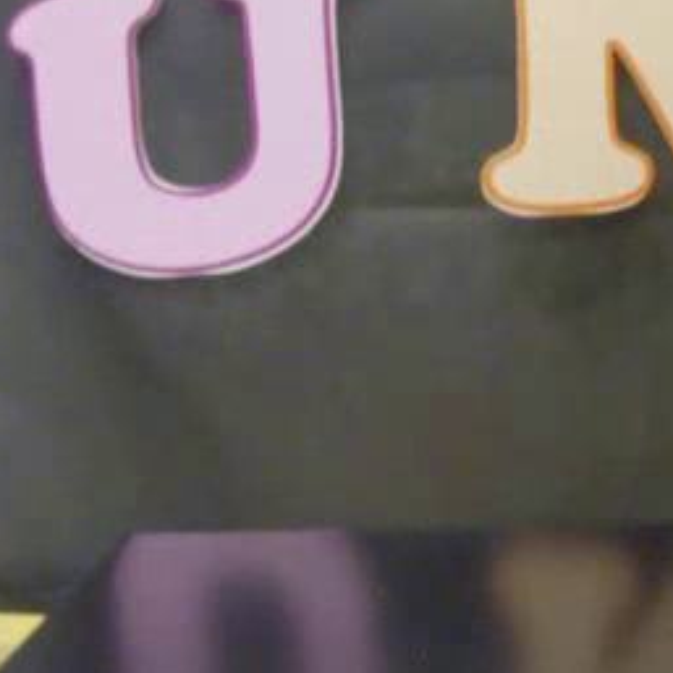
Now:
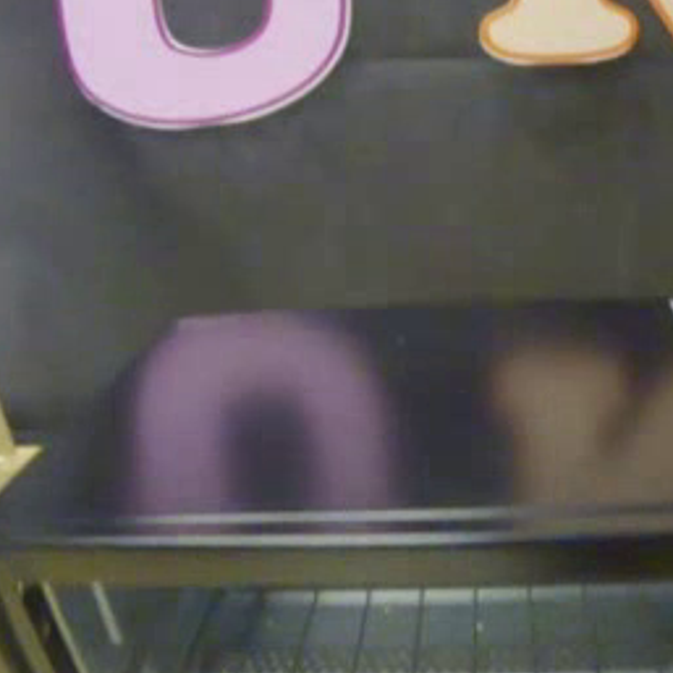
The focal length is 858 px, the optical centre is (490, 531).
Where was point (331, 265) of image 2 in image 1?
[318, 433]
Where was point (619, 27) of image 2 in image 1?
[633, 172]
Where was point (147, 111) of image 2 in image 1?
[127, 256]
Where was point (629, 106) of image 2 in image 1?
[642, 259]
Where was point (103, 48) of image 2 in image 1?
[81, 181]
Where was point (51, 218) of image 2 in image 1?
[23, 366]
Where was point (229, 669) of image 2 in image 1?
out of view
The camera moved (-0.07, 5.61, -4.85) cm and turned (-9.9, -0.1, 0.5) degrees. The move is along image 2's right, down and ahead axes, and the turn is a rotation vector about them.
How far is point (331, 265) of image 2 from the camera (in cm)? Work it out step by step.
Same point in image 1: (318, 433)
Lens distortion: too large to triangulate
Depth by eye: about 65.8 cm
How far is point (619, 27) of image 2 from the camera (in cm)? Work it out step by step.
Same point in image 1: (633, 172)
Lens distortion: too large to triangulate
Depth by eye: about 53.2 cm
